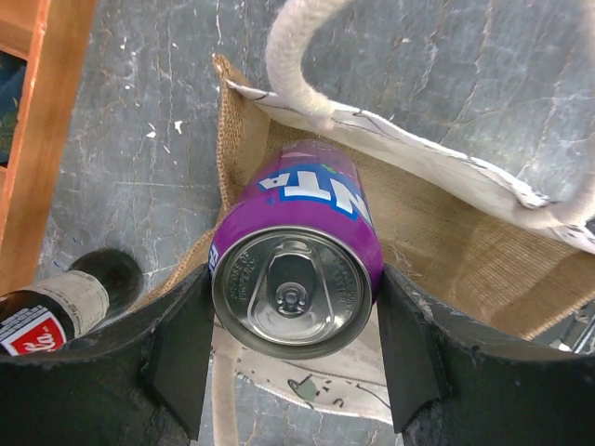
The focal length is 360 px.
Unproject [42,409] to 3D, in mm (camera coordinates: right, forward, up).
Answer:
(-37, 50, -26)

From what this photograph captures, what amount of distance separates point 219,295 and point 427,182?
232 mm

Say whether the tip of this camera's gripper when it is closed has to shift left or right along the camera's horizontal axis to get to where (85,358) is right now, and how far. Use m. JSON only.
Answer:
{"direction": "left", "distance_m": 0.034}

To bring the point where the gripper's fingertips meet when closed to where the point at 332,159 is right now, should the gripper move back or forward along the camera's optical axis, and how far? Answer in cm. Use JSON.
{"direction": "forward", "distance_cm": 2.5}

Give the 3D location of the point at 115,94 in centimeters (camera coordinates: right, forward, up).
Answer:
(-15.8, 30.2, 10.8)

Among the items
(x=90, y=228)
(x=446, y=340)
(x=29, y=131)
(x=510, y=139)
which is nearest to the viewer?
(x=446, y=340)

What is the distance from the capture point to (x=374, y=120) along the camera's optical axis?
0.157m

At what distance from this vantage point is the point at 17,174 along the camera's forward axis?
0.274 meters

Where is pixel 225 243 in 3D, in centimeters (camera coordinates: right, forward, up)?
(-2.5, 11.6, -0.7)

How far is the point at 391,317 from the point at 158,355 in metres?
0.071

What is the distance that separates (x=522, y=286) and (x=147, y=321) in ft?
0.648

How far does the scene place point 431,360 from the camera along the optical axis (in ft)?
0.268

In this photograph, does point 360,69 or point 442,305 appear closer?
point 442,305

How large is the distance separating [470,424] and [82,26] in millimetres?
352

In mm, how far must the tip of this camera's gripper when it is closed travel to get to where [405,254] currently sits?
194

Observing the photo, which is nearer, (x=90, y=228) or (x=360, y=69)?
(x=360, y=69)

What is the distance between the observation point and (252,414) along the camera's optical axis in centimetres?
36.8

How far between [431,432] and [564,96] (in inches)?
12.30

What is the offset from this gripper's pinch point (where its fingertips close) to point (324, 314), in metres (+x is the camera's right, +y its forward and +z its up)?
(0.010, -0.028, -0.012)

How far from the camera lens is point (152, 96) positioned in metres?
0.301

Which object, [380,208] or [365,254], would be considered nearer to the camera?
[365,254]

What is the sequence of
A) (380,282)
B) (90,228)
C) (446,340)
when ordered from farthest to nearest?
(90,228)
(380,282)
(446,340)

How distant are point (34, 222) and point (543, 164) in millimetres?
439

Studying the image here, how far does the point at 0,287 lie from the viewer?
0.304 metres

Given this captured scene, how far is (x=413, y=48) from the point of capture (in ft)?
0.937

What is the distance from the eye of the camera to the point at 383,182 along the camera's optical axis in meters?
0.307

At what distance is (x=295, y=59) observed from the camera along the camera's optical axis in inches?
3.66
